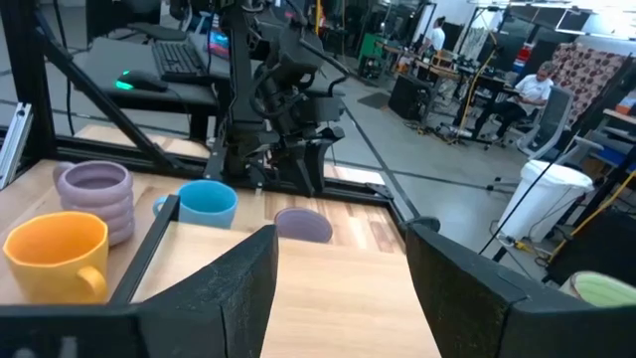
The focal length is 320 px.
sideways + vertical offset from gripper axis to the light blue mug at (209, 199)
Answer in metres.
left 0.179 m, down 0.151 m
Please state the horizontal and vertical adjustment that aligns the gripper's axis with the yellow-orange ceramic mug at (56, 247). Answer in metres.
left 0.313 m, down 0.147 m
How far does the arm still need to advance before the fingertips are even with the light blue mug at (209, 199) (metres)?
about 0.369 m
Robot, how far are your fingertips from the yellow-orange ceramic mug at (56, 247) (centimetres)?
about 41.2 cm
